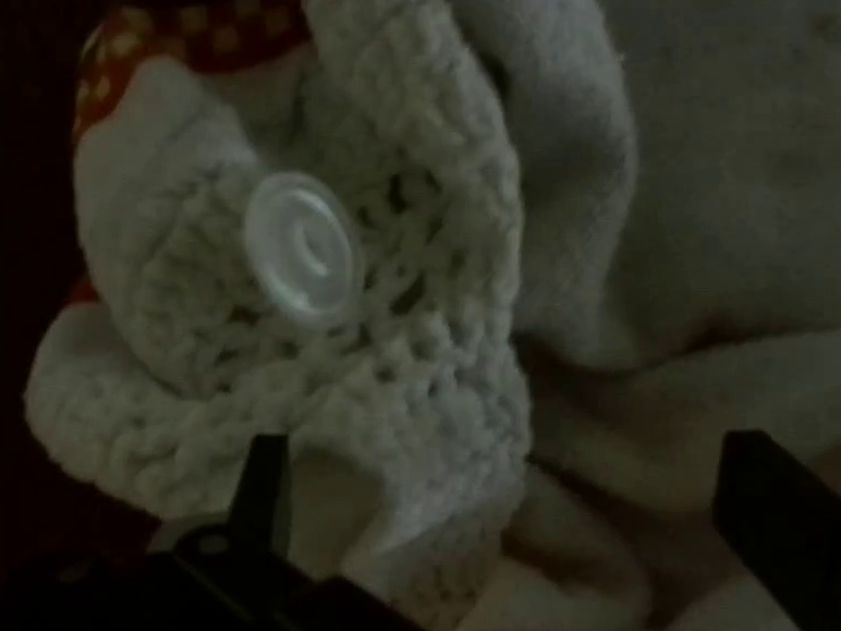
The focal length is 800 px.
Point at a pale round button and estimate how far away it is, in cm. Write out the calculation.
Pixel: (303, 249)
Opposite edges: (280, 172), (325, 330)
Size in pixels = √((325 − 280)² + (330 − 172)²) = 164 px
True size ≈ 3.3 cm
Distance from the camera = focal length × true size ÷ size in pixels = 800 × 3.3 ÷ 164 = 16.1 cm
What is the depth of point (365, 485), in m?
0.163
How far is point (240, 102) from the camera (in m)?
0.169
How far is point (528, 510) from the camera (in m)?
0.207
